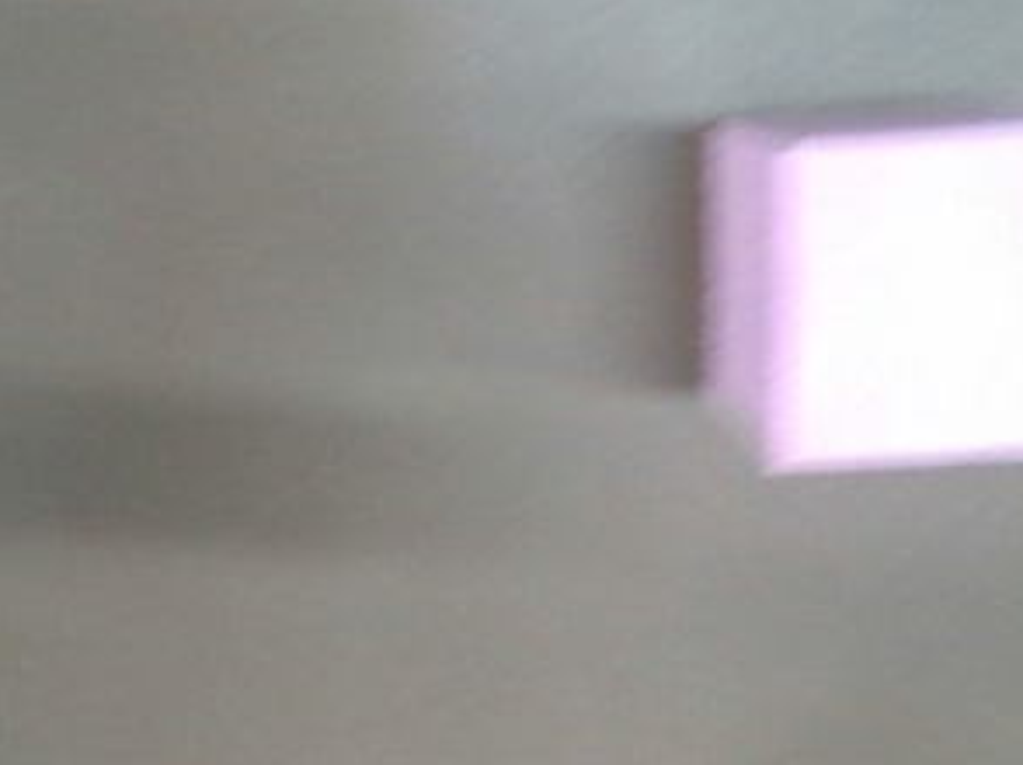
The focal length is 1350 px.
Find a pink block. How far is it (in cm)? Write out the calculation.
Pixel: (927, 283)
Opposite edges: (936, 118), (940, 462)
Size in the image = √((940 - 936)² + (462 - 118)²) = 344 px
True size ≈ 6.3 cm
Depth = focal length · true size / size in the image = 1350 · 6.3 / 344 = 24.7 cm
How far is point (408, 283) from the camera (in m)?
0.30
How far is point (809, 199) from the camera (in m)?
0.24
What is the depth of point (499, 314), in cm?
30.2
